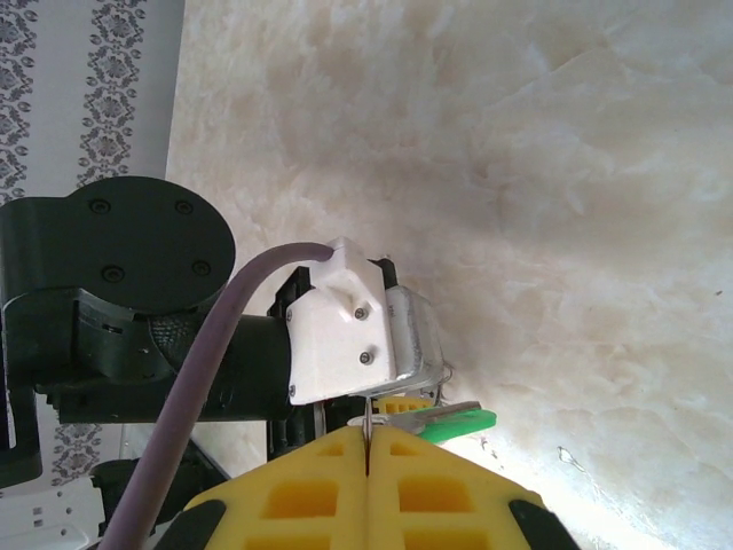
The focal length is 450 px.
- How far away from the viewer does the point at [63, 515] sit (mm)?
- About 435mm
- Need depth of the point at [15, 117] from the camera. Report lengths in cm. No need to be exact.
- About 62cm
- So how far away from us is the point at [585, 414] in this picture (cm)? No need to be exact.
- About 25cm
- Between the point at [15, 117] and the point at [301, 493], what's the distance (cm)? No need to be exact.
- About 77cm
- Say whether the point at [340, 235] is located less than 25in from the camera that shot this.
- Yes
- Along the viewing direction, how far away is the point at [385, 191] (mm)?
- About 369mm
